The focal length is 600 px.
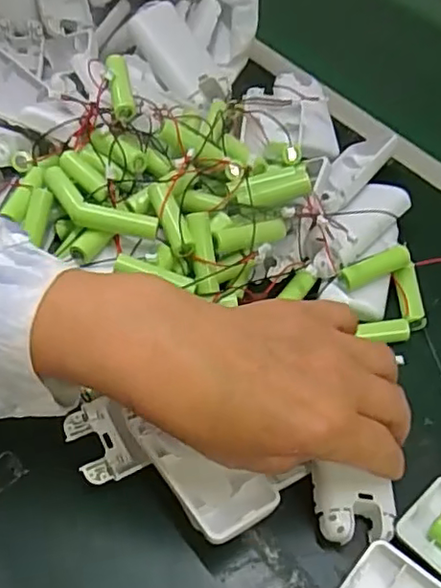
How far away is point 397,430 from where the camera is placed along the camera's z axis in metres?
0.29

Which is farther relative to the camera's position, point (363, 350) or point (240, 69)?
point (240, 69)

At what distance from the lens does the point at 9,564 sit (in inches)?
11.95

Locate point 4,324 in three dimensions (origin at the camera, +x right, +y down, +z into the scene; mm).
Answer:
(-93, 14, 257)

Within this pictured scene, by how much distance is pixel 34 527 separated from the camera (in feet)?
1.03

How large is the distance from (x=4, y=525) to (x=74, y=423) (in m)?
0.07

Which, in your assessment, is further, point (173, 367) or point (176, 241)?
point (176, 241)

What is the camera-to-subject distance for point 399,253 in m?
0.40

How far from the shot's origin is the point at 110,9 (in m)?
0.53

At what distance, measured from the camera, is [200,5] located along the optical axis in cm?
54.1

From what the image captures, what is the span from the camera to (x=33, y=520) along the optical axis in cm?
31.7

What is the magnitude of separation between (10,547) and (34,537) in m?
0.01

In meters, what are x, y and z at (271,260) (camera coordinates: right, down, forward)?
(0.033, -0.020, 0.398)

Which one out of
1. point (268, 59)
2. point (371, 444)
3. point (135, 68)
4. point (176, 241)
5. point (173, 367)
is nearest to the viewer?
point (173, 367)

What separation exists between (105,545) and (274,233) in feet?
0.71

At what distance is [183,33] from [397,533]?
0.42 metres

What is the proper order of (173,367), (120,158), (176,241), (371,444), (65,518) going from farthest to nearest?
(120,158), (176,241), (65,518), (371,444), (173,367)

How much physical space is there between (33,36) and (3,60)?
0.03 meters

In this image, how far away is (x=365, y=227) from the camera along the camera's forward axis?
1.328 ft

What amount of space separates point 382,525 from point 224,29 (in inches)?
16.80

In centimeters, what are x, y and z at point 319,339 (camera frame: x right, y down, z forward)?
(4.5, 2.1, 27.1)

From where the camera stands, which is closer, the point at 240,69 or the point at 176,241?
the point at 176,241

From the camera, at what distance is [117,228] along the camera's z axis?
0.36 metres
